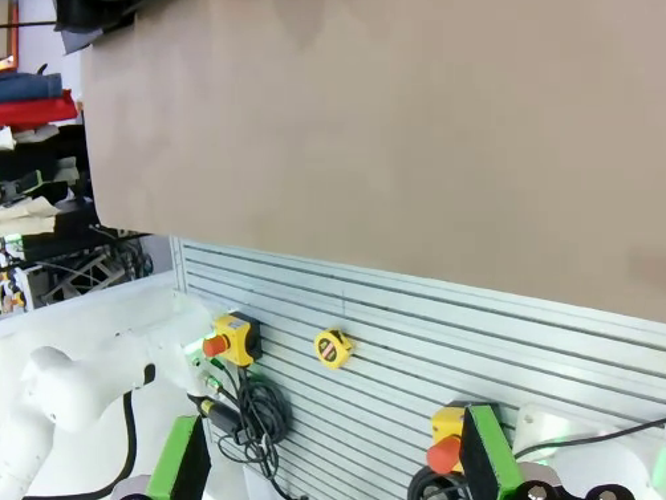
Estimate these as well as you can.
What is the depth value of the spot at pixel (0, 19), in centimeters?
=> I'd estimate 452.7 centimeters.
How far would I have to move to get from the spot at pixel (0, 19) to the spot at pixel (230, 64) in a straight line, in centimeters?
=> I get 627.6 centimeters.
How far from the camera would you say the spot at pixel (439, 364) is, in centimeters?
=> Depth: 62.1 centimeters.
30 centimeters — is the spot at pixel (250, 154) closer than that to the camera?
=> No.
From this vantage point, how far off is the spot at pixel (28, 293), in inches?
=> The camera is 100.3 inches from the spot at pixel (28, 293).
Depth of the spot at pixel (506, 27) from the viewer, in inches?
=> The spot at pixel (506, 27) sits about 13.1 inches away.
